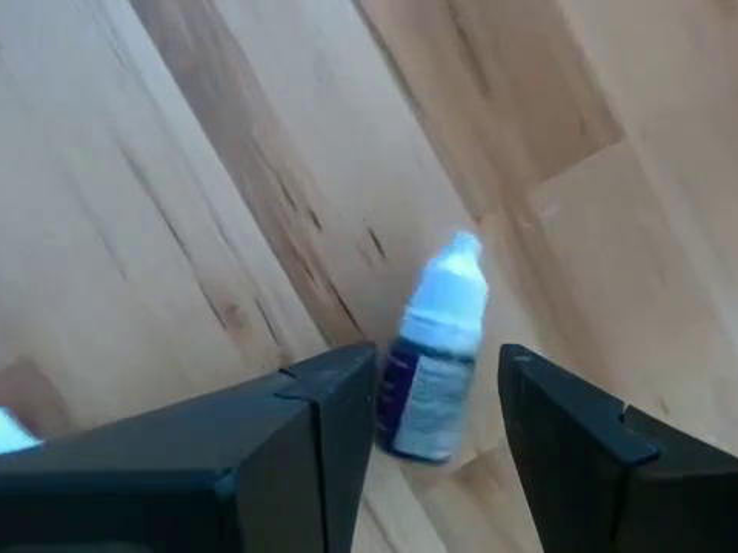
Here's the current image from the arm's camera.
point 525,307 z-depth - 11.7 cm
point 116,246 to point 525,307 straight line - 9.5 cm
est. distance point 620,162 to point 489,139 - 3.3 cm
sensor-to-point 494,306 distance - 11.7 cm
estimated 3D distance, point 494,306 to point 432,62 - 5.9 cm
